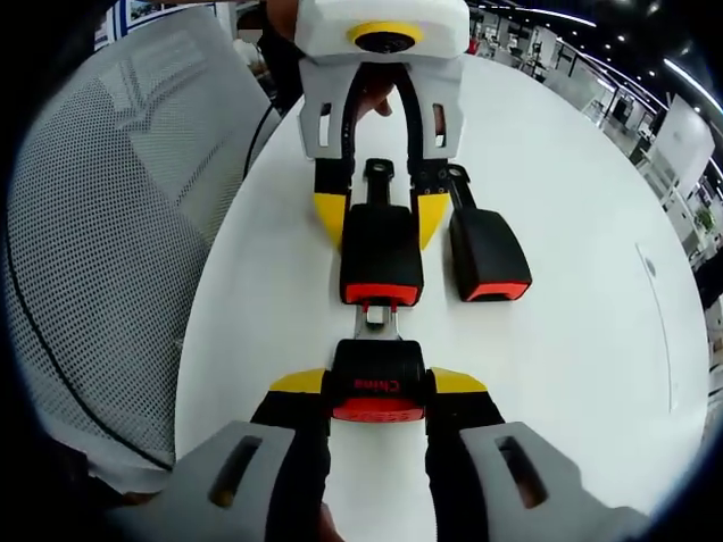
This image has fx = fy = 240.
Need the camera-distance difference: the spot at (175, 213) minus the spot at (396, 449). Reply in plain English. -> Just about 5.5 centimetres.
Tell me how far into the scene the spot at (487, 314) sits, measured from the camera. Reply in plain English. -> 16.0 centimetres.
Is the spot at (356, 172) more in the foreground than the spot at (322, 351)? Reply YES or NO. -> NO
hey which is further back, the spot at (320, 150) or the spot at (464, 256)
Reply in plain English. -> The spot at (464, 256).
How far would I have to move to get from the spot at (464, 256) to the spot at (322, 351) in a straight line? Reply in plain English. -> 11.5 centimetres
What is the true 3D distance from the spot at (396, 449) to the spot at (320, 150)? Reply in plain English. -> ~18.1 centimetres
How much distance lies between the spot at (487, 314) and the spot at (175, 213), point to point? Reply in plain English. -> Close to 27.7 centimetres.
